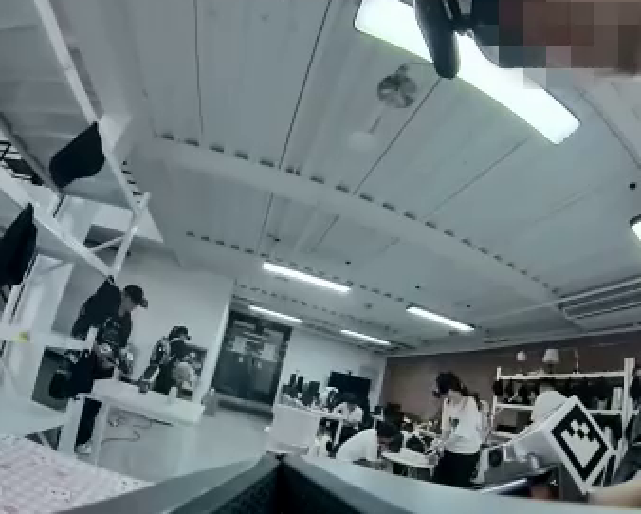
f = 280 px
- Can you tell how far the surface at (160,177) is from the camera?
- 269.7 centimeters.
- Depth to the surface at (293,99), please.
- 190.7 centimeters.
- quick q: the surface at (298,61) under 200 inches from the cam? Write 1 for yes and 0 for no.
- 1
